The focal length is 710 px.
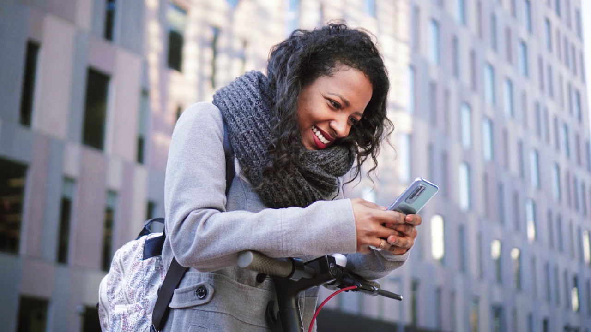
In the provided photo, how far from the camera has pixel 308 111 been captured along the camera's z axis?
8.03 feet

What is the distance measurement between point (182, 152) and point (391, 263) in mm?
792

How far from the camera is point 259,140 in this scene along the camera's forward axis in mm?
2178

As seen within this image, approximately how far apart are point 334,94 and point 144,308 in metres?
0.95

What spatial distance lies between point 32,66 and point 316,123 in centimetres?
1430

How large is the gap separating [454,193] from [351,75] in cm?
3024

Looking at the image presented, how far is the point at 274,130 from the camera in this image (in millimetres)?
2215

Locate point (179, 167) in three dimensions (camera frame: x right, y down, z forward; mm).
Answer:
(-331, 5, 2031)

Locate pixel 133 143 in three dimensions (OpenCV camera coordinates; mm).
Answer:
(-3982, -561, 17484)

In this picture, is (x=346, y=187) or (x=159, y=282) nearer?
(x=159, y=282)

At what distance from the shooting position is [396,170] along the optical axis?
28062 millimetres

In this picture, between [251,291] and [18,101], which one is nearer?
[251,291]

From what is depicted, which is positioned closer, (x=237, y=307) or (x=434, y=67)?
(x=237, y=307)

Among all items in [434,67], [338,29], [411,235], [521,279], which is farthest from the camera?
[521,279]

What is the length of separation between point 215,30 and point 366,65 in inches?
733

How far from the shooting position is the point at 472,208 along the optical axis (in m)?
33.4

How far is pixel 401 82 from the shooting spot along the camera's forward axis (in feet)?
93.9

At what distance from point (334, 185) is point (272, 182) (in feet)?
0.96

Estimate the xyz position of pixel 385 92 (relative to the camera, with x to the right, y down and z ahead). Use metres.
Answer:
(0.35, -0.29, 2.79)

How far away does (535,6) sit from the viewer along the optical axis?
146 ft

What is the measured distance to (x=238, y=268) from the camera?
212 centimetres

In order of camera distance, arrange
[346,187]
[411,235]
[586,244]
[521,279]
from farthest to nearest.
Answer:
[586,244] > [521,279] > [346,187] > [411,235]

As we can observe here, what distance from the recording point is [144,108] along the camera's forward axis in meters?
18.1
